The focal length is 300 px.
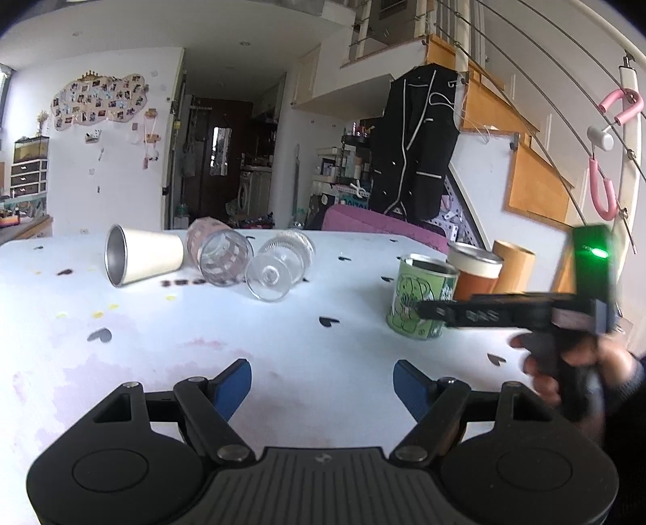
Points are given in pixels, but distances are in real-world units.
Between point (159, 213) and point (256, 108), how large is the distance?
100.84 inches

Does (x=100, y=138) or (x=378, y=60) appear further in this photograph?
(x=100, y=138)

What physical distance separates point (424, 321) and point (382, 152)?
1084 mm

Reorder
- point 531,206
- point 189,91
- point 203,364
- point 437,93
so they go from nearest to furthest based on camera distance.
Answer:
point 203,364, point 531,206, point 437,93, point 189,91

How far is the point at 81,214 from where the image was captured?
188.8 centimetres

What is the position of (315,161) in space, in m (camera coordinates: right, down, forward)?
(-0.057, -1.164, 2.461)

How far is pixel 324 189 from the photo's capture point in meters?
2.051

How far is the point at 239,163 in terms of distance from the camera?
422.0cm

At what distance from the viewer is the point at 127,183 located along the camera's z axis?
1.996m

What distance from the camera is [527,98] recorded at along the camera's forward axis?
1009 millimetres

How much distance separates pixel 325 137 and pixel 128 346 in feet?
8.748

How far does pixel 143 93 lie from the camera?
1.723 metres

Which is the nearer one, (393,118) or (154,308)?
(154,308)

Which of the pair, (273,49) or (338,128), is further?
(338,128)

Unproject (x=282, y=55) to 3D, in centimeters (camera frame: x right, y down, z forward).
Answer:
(-34.5, -208.0, 200.5)

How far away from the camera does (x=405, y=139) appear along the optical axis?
1.068 metres

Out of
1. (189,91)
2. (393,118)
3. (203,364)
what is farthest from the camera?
(189,91)

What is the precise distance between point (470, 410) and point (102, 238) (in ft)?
2.356

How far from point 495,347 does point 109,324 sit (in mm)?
460

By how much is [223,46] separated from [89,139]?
134.5 cm

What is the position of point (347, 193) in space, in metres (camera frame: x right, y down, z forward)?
(0.146, -0.570, 1.639)

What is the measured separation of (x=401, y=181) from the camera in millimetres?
1107

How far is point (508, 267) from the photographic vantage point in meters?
0.368
